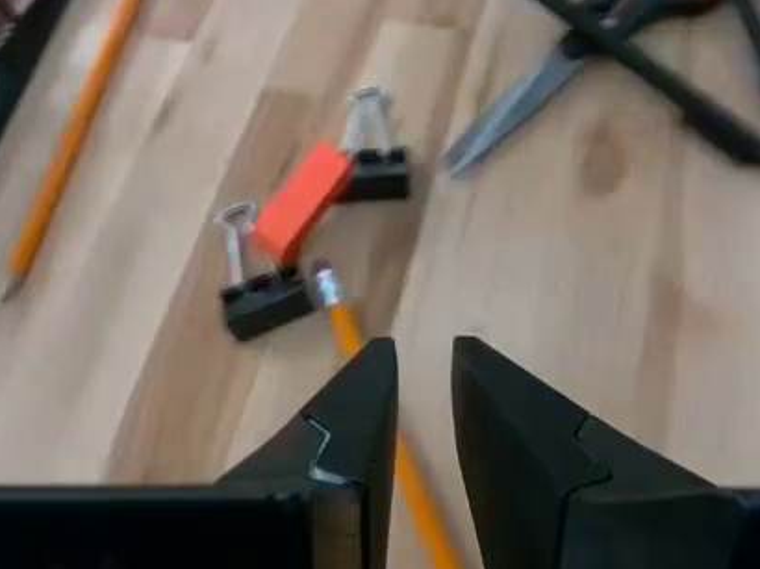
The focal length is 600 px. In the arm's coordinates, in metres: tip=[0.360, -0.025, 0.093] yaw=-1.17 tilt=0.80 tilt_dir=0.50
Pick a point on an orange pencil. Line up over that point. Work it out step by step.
Orange pencil: pixel (410, 480)
Spot straight below the gripper: (443, 457)
Error right in the picture ≈ -0.012 m
Error up in the picture ≈ -0.008 m
Picture right, in the arm's axes = (cos(yaw), sin(yaw)) = (cos(-1.17), sin(-1.17)) = (0.390, -0.921)
Picture up, in the arm's axes = (-sin(yaw), cos(yaw)) = (0.921, 0.390)
Move = error right * picture right + error up * picture up = -0.012 * (0.390, -0.921) + (-0.008) * (0.921, 0.390) = (-0.012, 0.008) m
Target = tip + move = (0.360, -0.025) + (-0.012, 0.008) = (0.348, -0.017) m
Distance to move = sqrt((-0.012)^2 + 0.008^2) = 0.014 m
Lined up before moving (within 0.02 m)? 0.014 < 0.02, so yes
